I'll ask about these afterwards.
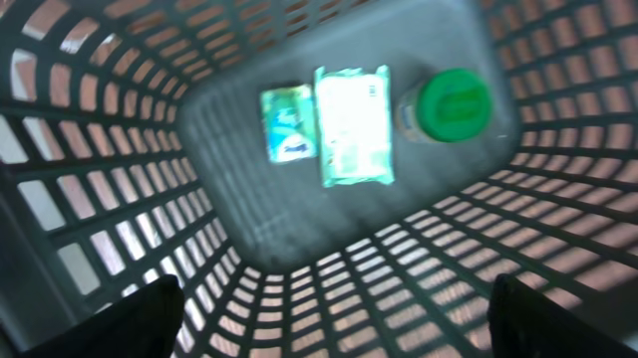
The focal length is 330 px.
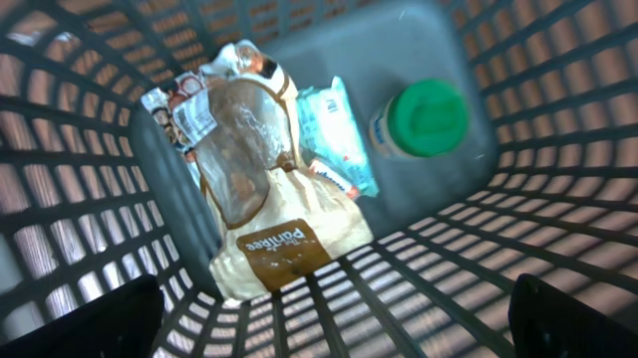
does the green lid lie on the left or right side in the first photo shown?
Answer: right
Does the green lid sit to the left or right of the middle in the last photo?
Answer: right
